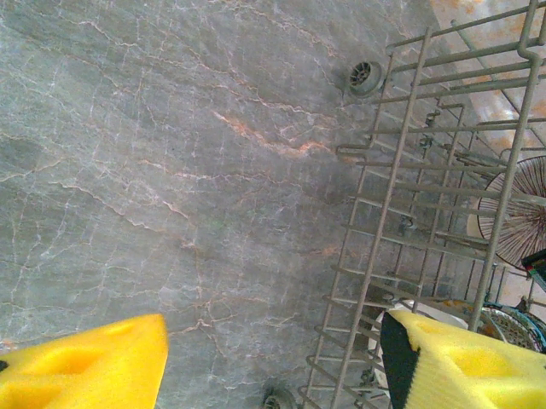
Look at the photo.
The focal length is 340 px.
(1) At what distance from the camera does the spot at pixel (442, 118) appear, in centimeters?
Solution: Roughly 47.2 cm
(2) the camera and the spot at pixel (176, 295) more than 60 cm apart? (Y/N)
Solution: N
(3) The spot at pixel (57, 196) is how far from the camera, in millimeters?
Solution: Roughly 202 mm
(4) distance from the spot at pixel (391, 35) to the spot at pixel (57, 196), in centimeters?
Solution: Roughly 37.3 cm
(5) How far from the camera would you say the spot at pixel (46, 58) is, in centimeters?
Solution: Roughly 19.1 cm
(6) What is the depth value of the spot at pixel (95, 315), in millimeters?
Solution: Roughly 223 mm
